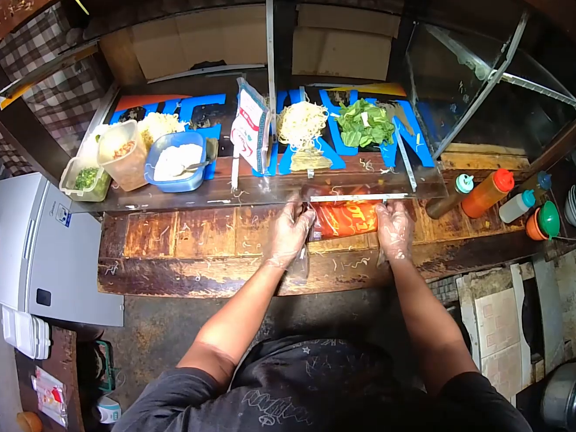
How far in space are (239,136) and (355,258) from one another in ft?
1.206

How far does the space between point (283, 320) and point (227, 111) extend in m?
1.120

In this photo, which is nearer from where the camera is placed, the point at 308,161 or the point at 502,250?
the point at 308,161

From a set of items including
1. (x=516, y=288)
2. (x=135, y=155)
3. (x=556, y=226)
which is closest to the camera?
(x=135, y=155)

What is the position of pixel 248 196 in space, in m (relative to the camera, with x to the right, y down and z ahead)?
(-0.075, -0.036, 0.506)

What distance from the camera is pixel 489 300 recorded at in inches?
32.30

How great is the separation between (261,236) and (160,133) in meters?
0.333

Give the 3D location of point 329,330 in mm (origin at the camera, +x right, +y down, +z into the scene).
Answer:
(216, 628, 1375)

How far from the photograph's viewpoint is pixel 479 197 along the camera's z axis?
0.577m

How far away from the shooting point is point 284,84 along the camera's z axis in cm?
64.6

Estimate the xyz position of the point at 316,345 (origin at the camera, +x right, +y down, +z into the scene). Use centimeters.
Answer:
(4.2, 21.1, 40.1)

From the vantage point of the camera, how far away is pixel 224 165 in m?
0.543

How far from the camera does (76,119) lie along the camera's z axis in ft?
2.432

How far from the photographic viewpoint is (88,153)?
1.687ft

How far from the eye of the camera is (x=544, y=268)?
0.803 metres

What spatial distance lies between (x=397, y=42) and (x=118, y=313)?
183.9 cm

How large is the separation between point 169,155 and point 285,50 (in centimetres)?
41.1

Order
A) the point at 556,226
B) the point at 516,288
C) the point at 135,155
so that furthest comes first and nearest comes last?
the point at 516,288
the point at 556,226
the point at 135,155

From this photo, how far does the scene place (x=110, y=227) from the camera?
62.4cm

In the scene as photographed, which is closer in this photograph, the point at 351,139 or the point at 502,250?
the point at 351,139

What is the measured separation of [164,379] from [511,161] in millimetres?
920

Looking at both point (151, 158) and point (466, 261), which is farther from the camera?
point (466, 261)

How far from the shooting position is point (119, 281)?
1.883 ft
